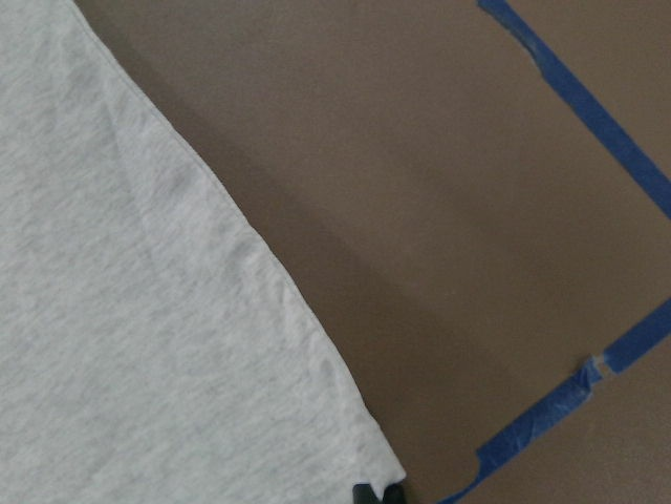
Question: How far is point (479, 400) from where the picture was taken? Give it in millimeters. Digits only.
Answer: 187

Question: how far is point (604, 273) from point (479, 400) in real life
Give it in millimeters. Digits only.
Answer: 69

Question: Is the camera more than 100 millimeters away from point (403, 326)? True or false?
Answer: true

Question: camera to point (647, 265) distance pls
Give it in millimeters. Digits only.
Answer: 187

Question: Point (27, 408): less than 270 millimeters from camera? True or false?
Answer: true

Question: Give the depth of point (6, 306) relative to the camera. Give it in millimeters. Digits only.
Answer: 207

